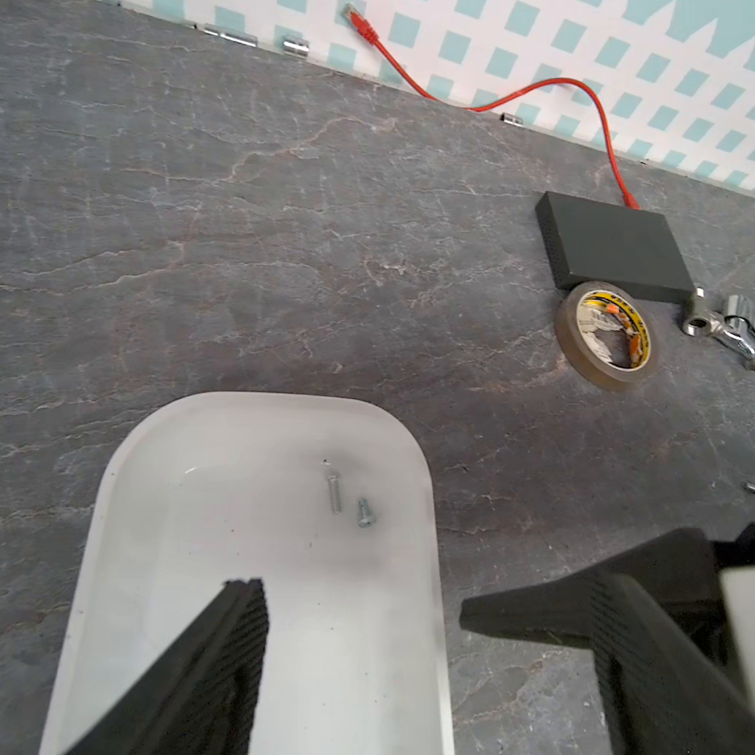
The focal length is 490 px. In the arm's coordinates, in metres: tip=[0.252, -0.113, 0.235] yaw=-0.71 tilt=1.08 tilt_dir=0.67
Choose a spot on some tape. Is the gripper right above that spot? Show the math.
Tape: pixel (606, 338)
Where the gripper would land: (291, 655)
Error right in the image ≈ 0.258 m
Error up in the image ≈ 0.239 m
Image right, in the arm's axes = (cos(yaw), sin(yaw)) = (cos(-0.71), sin(-0.71)) = (0.758, -0.652)
Image up, in the arm's axes = (-sin(yaw), cos(yaw)) = (0.652, 0.758)
Move = error right * image right + error up * image up = 0.258 * (0.758, -0.652) + 0.239 * (0.652, 0.758) = (0.351, 0.013) m
Target = tip + move = (0.252, -0.113) + (0.351, 0.013) = (0.603, -0.100) m
Distance to move = sqrt(0.351^2 + 0.013^2) = 0.351 m
Lined up (within 0.02 m)? 0.351 >= 0.02, so no
